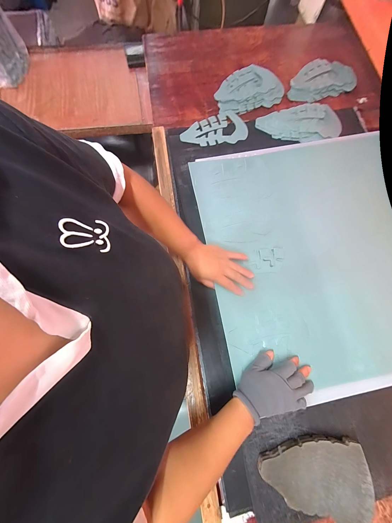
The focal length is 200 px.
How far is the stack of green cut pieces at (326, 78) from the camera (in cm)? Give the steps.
Edge pixels: (287, 94), (356, 77)
Physical span ≈ 22.3 cm
Apparent span = √((356 - 287)² + (94 - 77)²) = 71 px
Depth = focal length · physical span / apparent span = 200 · 22.3 / 71 = 62.8 cm
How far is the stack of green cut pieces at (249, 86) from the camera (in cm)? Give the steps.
Edge pixels: (214, 93), (284, 93)
Physical span ≈ 21.2 cm
Apparent span = 284 - 214 = 70 px
Depth = focal length · physical span / apparent span = 200 · 21.2 / 70 = 60.6 cm
